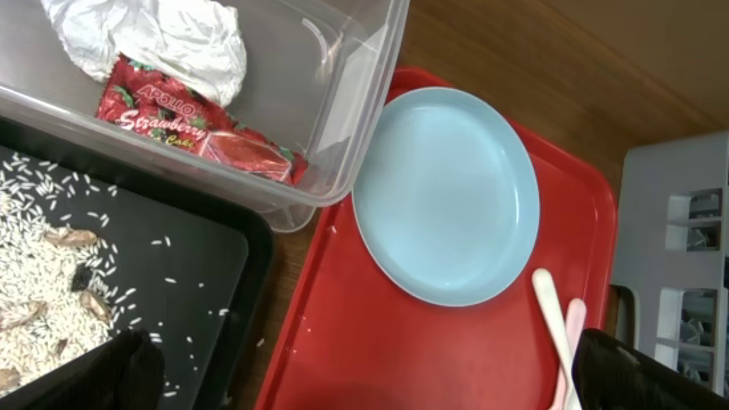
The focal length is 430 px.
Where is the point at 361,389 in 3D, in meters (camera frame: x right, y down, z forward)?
(-0.002, 0.140, 0.329)

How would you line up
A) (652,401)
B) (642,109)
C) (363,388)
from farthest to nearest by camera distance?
(642,109) > (363,388) > (652,401)

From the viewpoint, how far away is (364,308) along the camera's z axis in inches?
13.32

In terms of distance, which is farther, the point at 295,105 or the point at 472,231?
the point at 472,231

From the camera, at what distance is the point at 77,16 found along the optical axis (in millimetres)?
265

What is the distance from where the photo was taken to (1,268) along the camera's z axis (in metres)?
0.25

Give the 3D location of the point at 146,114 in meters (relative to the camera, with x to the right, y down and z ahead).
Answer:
(-0.140, -0.058, 0.276)

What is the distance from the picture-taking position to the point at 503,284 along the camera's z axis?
0.37 meters

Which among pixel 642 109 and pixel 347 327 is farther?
pixel 642 109

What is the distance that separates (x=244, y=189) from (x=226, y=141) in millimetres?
88

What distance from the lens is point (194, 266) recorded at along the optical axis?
0.29 metres

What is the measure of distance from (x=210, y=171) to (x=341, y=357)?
18.4cm

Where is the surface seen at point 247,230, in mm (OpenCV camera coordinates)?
(-82, 18, 302)

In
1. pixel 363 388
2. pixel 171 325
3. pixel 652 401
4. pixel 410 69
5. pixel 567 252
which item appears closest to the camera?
pixel 652 401

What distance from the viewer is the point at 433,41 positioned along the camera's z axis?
0.40 m

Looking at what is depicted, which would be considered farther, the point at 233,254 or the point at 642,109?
the point at 642,109

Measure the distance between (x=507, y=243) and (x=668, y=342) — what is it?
0.17 metres

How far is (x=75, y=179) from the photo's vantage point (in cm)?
27.4

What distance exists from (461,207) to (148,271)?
0.829ft

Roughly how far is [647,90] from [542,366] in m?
0.36

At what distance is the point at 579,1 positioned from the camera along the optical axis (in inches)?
18.10

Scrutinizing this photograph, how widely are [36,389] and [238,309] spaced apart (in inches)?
9.29

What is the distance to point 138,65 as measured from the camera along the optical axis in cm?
26.5
